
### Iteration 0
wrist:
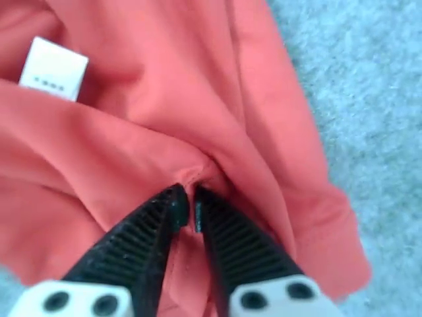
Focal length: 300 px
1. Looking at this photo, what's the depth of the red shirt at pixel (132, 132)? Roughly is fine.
Along the camera's viewing axis, the red shirt at pixel (132, 132) is 0.12 m out.
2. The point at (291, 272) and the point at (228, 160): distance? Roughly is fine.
The actual distance between the point at (291, 272) and the point at (228, 160) is close to 0.05 m.
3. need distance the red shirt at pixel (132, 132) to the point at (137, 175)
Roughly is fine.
The distance from the red shirt at pixel (132, 132) to the point at (137, 175) is 0.02 m.
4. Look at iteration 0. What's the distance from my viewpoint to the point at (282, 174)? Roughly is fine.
Looking through the camera, the point at (282, 174) is about 0.12 m away.

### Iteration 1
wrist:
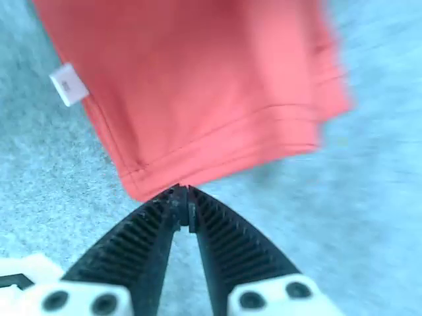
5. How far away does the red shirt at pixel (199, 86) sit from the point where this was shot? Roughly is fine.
The z-distance from the camera to the red shirt at pixel (199, 86) is 0.18 m.
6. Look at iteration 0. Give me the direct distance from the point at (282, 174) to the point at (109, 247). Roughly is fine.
The vector from the point at (282, 174) to the point at (109, 247) has a length of 0.07 m.
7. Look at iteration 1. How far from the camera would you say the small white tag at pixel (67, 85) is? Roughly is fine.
The camera sees the small white tag at pixel (67, 85) at a depth of 0.18 m.
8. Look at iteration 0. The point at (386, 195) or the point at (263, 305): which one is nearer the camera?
Of the point at (386, 195) and the point at (263, 305), the shallower in depth is the point at (263, 305).
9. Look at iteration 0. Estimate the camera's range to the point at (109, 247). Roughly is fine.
The point at (109, 247) is at a depth of 0.09 m.
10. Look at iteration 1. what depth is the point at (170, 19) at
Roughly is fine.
Along the camera's viewing axis, the point at (170, 19) is 0.17 m out.
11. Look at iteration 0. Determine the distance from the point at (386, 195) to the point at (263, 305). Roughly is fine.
The distance separating the point at (386, 195) and the point at (263, 305) is roughly 0.09 m.
